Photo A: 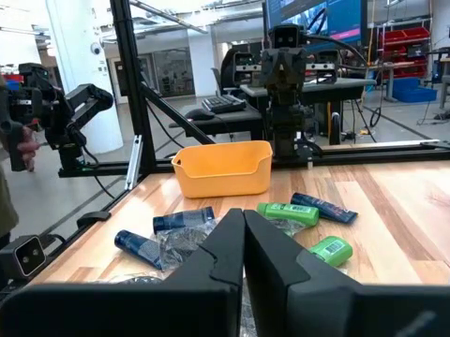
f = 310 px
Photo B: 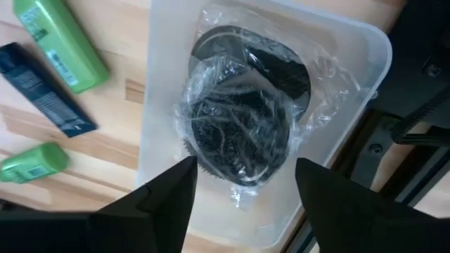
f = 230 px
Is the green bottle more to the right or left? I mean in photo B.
left

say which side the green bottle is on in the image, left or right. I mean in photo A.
right

